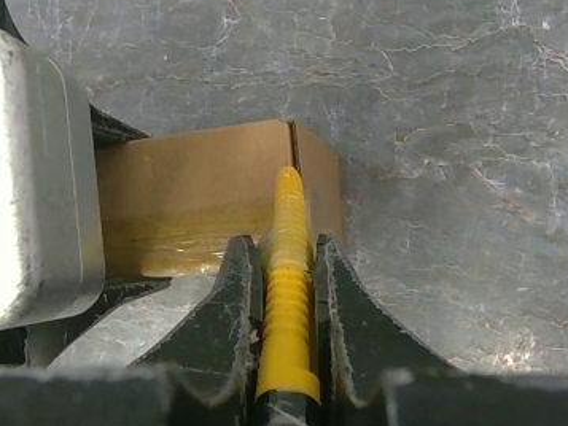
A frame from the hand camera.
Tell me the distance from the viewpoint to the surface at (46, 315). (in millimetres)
Looks like 91 millimetres.
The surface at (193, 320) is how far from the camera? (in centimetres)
Approximately 9.9 centimetres.
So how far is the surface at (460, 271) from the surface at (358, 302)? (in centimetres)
I get 19.5 centimetres.
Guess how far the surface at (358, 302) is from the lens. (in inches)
It's about 4.1 inches away.
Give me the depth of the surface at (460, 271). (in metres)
0.287 metres or so.
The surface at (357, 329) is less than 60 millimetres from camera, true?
Nope
